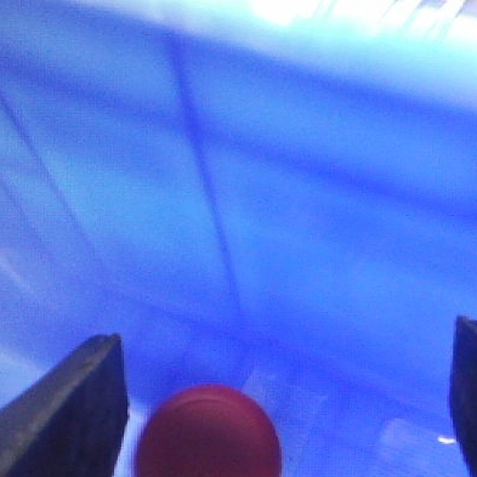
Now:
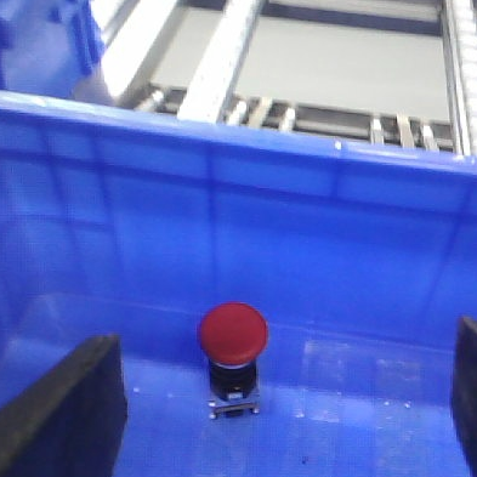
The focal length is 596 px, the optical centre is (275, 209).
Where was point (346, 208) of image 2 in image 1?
out of view
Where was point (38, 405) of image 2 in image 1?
on the gripper
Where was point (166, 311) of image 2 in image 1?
[165, 308]
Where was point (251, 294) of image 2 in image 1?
[295, 323]
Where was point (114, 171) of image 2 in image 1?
[13, 77]
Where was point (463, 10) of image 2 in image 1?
out of view
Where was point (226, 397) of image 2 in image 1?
out of view
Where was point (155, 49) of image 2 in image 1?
out of view
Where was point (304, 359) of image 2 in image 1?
[375, 447]
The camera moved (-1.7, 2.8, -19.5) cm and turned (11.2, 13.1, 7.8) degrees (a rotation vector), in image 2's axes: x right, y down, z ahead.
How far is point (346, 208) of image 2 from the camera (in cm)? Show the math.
In image 1: out of view, so can't triangulate
Depth: about 33.3 cm
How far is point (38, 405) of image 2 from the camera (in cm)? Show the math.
In image 1: it moves with the camera, so can't triangulate
Depth: about 8.6 cm
